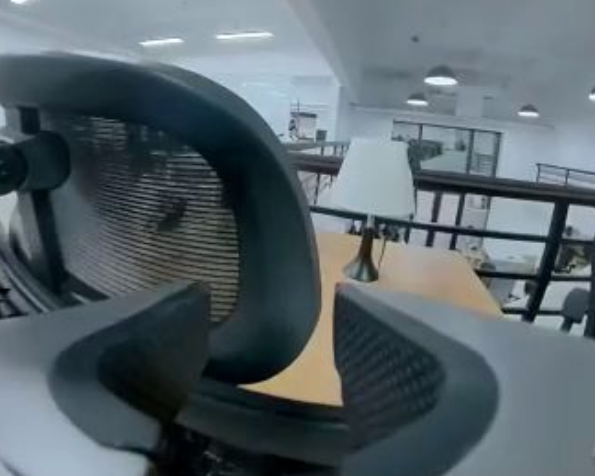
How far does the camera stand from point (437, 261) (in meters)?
0.879

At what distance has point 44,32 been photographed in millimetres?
2977

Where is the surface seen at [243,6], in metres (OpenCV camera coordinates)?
(-0.932, -3.995, 3.626)

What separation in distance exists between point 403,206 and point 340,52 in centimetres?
316.3

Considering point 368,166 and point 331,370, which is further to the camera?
point 368,166

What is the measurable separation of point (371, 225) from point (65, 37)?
6.646 metres

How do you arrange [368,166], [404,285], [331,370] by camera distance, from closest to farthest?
1. [331,370]
2. [368,166]
3. [404,285]

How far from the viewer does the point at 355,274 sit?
2.462ft

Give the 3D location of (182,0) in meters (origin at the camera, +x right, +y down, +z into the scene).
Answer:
(-2.036, -4.014, 3.356)

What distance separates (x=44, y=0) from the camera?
2.573m

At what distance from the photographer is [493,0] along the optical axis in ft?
8.034

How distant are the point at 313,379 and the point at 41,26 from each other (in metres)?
6.656

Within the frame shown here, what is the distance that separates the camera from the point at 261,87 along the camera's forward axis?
481.7 cm

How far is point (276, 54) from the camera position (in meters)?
4.563

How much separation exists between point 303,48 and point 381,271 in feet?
16.734

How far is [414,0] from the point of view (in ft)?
9.403

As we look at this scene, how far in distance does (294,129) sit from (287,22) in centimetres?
210.4

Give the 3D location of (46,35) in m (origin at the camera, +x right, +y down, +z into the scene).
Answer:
(-4.864, -3.423, 3.048)

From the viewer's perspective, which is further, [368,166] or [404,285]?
[404,285]

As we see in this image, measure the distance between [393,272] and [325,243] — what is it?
0.247 m

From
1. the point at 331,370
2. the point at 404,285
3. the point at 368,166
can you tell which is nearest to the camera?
the point at 331,370

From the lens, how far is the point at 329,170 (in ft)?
3.852
